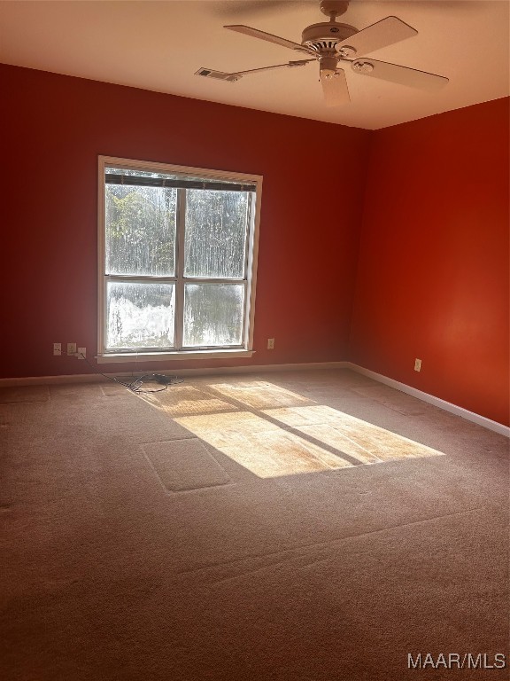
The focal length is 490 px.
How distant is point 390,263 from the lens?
16.3 ft

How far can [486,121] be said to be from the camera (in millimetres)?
3871

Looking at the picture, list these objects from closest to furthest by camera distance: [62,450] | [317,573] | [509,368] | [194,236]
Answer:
[317,573] < [62,450] < [509,368] < [194,236]

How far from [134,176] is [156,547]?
10.5ft

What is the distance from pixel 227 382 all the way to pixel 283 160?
2.22 m

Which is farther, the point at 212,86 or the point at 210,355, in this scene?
the point at 210,355

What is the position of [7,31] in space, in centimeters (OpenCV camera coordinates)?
(-152, -190, 303)

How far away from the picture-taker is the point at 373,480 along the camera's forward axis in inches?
116

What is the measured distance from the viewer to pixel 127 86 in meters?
4.08

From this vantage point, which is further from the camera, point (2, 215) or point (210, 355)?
point (210, 355)

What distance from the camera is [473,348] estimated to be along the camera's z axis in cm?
409

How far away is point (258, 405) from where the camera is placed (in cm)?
415

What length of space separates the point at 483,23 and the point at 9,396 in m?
4.01

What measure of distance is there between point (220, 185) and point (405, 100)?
5.70ft

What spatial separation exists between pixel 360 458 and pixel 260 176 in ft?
9.36

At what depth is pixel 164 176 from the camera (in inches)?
173

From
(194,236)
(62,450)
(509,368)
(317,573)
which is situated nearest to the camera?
(317,573)

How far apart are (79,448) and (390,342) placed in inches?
126

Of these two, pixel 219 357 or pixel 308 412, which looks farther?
pixel 219 357

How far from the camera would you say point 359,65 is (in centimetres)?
247

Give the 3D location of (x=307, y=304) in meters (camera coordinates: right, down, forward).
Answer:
(0.56, -0.38, 5.27)

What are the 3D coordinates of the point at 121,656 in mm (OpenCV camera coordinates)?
(-439, 1039, 1626)

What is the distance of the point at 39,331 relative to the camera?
4199mm
